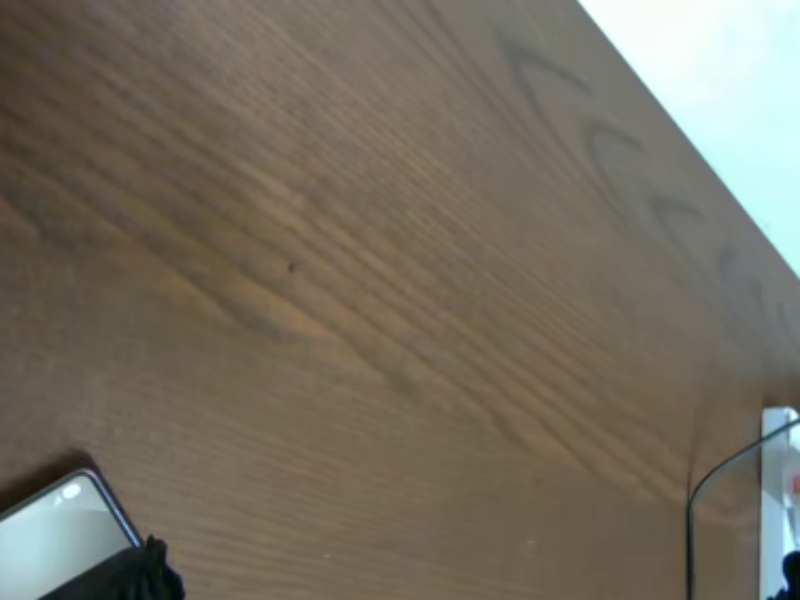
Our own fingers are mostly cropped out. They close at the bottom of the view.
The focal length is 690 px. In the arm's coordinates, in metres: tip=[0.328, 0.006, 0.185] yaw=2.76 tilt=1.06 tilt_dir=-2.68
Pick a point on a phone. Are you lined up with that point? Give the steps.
Phone: at (67, 528)
Where the gripper would land if lowered straight down: (23, 546)
Gap right in the picture ≈ 0.011 m
Gap up in the picture ≈ 0.005 m
Picture right, in the arm's axes = (cos(yaw), sin(yaw)) = (cos(2.76), sin(2.76)) = (-0.928, 0.372)
Picture up, in the arm's axes = (-sin(yaw), cos(yaw)) = (-0.372, -0.928)
Move = gap right * picture right + gap up * picture up = 0.011 * (-0.928, 0.372) + 0.005 * (-0.372, -0.928) = (-0.012, -0.001) m
New position = tip + move = (0.328, 0.006) + (-0.012, -0.001) = (0.316, 0.005) m
Length of the move = sqrt((-0.012)^2 + (-0.001)^2) = 0.012 m
Lined up (within 0.02 m)? 0.012 < 0.02, so yes
